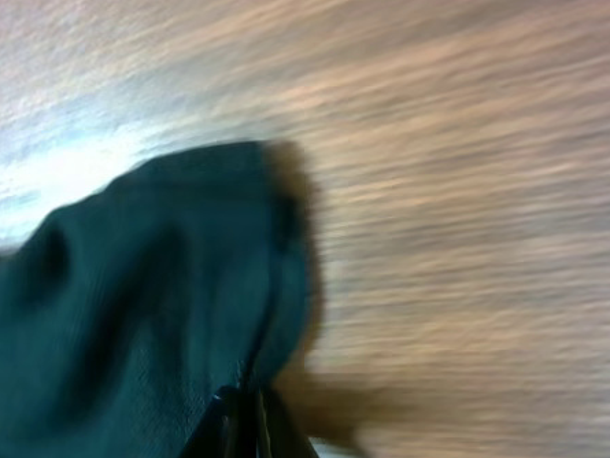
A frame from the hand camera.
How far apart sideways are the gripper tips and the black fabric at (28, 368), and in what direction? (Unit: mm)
66 left
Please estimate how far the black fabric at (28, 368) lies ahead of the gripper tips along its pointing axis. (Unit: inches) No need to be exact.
1
